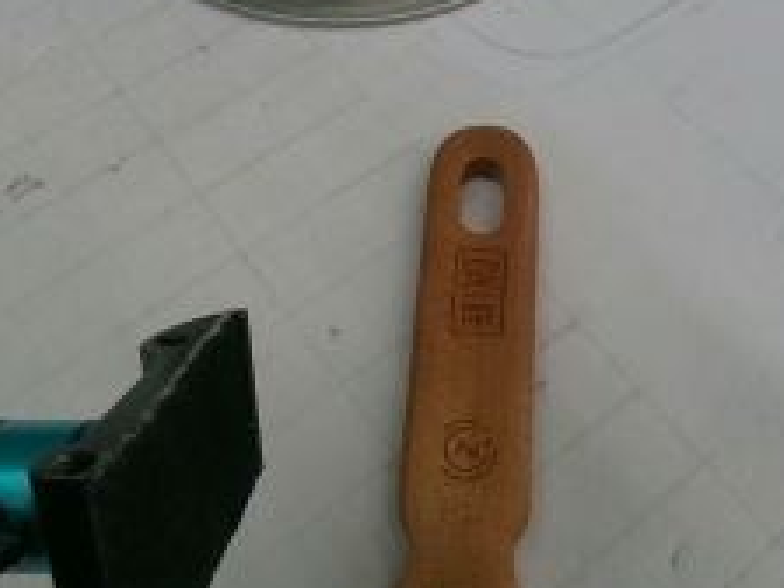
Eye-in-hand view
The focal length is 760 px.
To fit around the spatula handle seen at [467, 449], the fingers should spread 2.4cm.
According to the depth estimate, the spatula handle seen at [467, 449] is 14.5cm from the camera.
